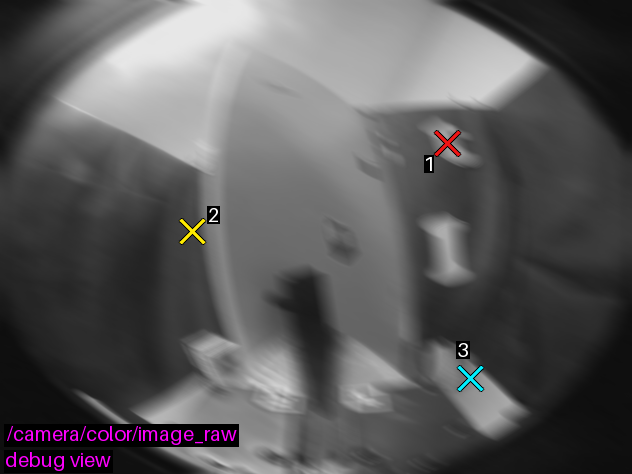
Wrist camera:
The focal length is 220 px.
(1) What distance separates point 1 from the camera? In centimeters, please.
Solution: 80.9 centimetres
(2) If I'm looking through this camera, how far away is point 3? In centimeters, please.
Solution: 37.4 centimetres
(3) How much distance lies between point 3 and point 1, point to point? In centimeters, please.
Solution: 111.4 centimetres
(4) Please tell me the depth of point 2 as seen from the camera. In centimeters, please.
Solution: 91.2 centimetres
